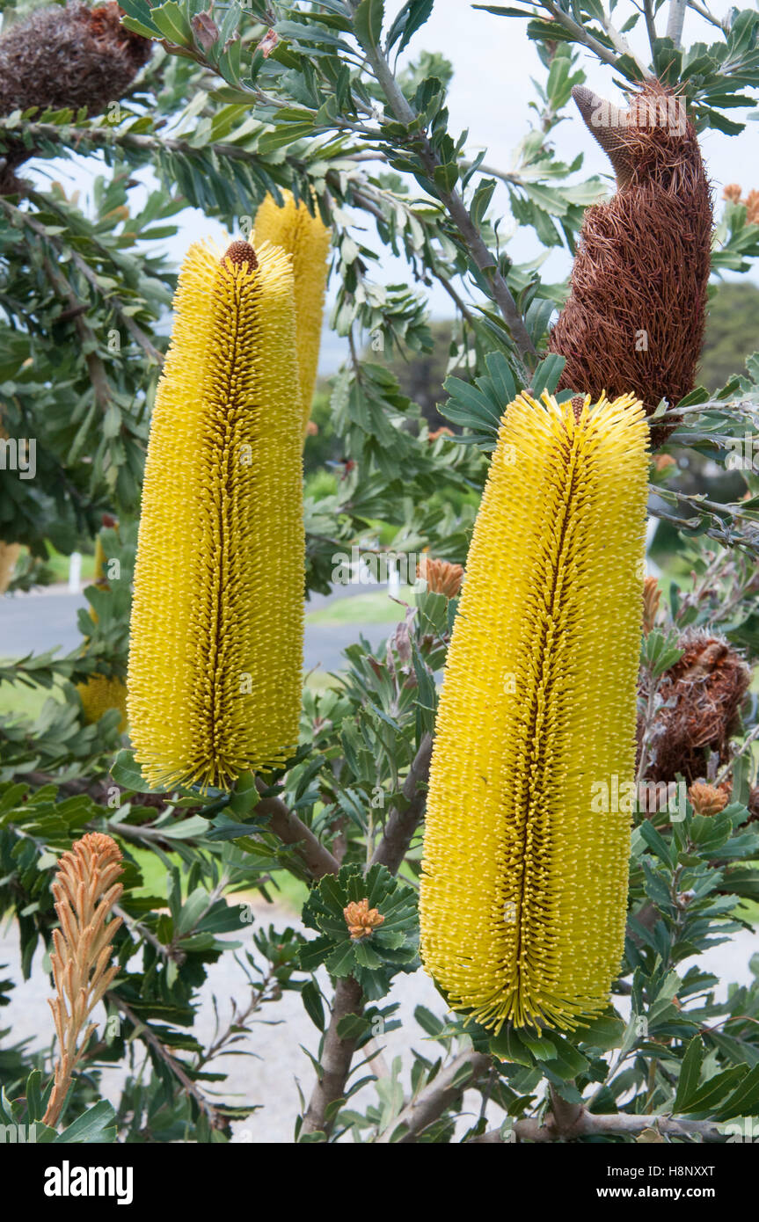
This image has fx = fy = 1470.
[request] What's the physical length of the tall yellow flower cone at (542,723), in cm? Just the number.
[reply] 22.5
[request] How wide is the tall yellow flower cone at (542,723), for grasping purposes, in cm? Just the number.
[reply] 7.1
[request] I'm curious how wide the grey branch at (334,1059) is. [cm] Just the number.
[reply] 1.5
